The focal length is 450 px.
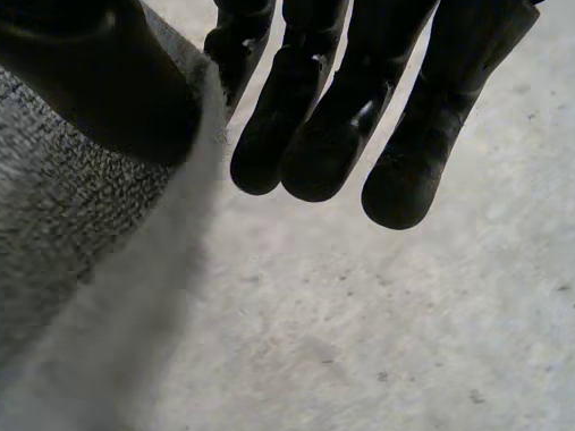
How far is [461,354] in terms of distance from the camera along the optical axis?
54.6 centimetres

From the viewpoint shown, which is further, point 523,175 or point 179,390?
point 523,175

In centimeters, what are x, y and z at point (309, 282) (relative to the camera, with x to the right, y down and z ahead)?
(2.6, 8.2, 54.3)

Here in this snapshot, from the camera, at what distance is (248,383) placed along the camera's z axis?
48.4 centimetres

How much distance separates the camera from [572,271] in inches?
24.39

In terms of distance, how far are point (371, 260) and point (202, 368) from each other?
24.5cm

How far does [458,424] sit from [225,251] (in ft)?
1.098

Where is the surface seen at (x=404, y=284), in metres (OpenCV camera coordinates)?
(0.146, 0.086, 0.569)

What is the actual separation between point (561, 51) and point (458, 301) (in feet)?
1.652

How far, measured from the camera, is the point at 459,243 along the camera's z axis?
608 millimetres

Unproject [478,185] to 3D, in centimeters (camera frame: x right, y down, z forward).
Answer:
(26.8, -4.2, 65.2)

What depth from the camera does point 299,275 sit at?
545 mm

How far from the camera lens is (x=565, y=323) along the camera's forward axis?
1.919 feet

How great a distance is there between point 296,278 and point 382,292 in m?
0.109

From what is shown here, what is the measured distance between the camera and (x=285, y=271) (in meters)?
0.543

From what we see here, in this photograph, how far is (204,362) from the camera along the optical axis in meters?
0.487

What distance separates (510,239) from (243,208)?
14.39 inches

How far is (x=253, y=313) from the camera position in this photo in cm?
51.7

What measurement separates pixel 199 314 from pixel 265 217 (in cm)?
14.9
